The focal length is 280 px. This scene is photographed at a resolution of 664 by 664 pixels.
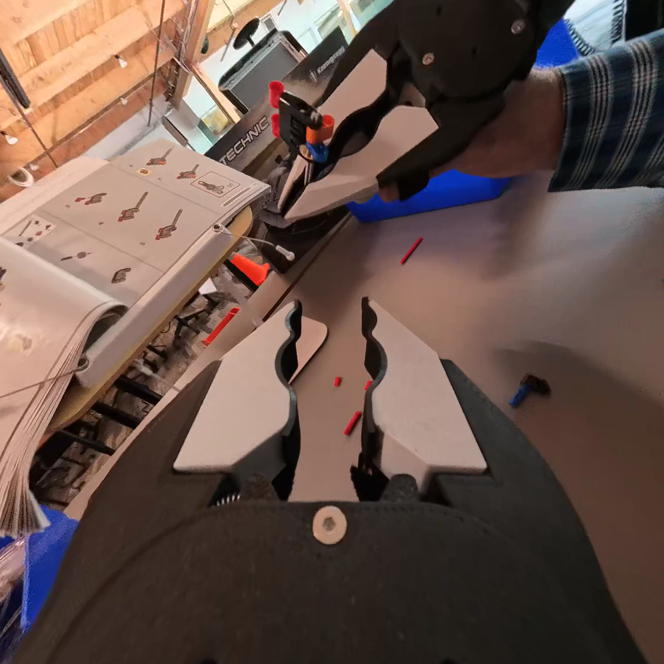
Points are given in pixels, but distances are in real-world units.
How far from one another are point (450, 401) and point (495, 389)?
5.85 inches

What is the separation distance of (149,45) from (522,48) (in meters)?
7.546

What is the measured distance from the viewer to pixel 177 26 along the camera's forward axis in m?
4.797

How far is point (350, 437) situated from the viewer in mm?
248

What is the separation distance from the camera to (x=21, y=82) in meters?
3.657

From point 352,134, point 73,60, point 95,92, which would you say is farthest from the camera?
point 95,92

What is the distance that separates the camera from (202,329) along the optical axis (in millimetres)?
3660

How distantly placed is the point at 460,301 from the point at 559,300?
0.076 m

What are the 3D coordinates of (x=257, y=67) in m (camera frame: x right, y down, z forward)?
(-0.186, -0.661, 0.697)

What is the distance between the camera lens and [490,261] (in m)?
0.280

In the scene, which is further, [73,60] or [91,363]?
[73,60]

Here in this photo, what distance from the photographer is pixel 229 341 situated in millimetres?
579

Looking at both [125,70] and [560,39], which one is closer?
[560,39]

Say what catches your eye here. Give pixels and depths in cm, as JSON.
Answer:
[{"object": "grey table", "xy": [503, 287], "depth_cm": 25.1}, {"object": "assembly", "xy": [298, 118], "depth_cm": 13.9}, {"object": "long red axle", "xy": [411, 250], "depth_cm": 37.4}]

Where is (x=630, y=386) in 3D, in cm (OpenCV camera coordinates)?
(16.7, 3.1, 15.6)

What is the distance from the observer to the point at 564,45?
1.100 feet

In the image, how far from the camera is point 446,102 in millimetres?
151

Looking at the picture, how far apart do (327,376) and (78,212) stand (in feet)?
1.148
